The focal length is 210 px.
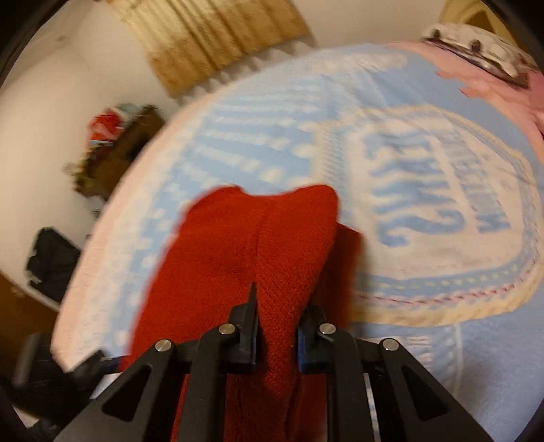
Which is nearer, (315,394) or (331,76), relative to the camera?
(315,394)

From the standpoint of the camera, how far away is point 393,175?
19.5 cm

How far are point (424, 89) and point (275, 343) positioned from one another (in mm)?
472

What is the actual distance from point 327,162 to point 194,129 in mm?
555

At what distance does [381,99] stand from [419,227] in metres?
0.265

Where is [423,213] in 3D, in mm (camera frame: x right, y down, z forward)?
(139, -20, 160)

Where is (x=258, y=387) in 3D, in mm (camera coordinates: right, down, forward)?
(-7, 65, 72)

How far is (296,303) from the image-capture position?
0.288 feet

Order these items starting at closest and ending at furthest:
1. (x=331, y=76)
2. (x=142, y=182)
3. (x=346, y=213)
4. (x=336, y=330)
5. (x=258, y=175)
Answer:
(x=336, y=330)
(x=346, y=213)
(x=258, y=175)
(x=331, y=76)
(x=142, y=182)

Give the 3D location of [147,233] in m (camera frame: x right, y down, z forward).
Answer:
(-0.249, -0.002, 0.360)

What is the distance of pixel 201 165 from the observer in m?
0.401

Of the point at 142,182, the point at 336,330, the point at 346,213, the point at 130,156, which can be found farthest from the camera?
the point at 130,156

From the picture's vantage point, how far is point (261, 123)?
388mm

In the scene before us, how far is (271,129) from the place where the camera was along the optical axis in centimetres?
35.7

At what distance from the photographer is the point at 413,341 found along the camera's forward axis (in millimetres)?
112

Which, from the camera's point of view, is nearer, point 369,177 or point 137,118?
point 369,177

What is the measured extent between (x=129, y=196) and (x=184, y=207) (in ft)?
1.306

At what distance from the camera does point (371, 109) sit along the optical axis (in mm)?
267

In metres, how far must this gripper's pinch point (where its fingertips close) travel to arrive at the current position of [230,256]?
0.058

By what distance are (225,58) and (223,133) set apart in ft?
5.776

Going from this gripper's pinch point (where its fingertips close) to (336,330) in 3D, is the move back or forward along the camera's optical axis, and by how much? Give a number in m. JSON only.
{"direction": "back", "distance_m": 0.055}

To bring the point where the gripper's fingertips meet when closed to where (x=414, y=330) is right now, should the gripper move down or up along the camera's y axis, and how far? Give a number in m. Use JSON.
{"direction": "down", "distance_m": 0.033}

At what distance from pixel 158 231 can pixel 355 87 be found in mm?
477

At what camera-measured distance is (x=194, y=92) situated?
1.814 meters

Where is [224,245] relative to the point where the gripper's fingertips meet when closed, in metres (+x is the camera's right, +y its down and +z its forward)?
(-0.044, -0.027, 0.046)

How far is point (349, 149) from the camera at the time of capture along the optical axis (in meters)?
0.245

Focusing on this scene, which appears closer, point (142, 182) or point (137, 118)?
point (142, 182)
